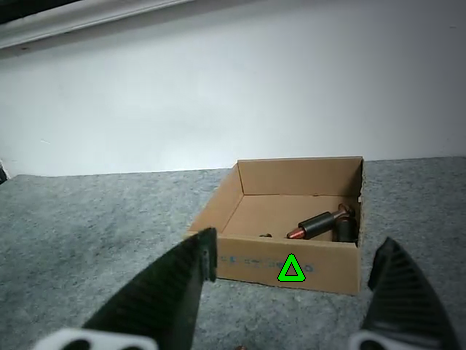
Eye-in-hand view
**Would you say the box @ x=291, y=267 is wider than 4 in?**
Yep

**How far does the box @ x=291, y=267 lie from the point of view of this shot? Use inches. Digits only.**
10.7

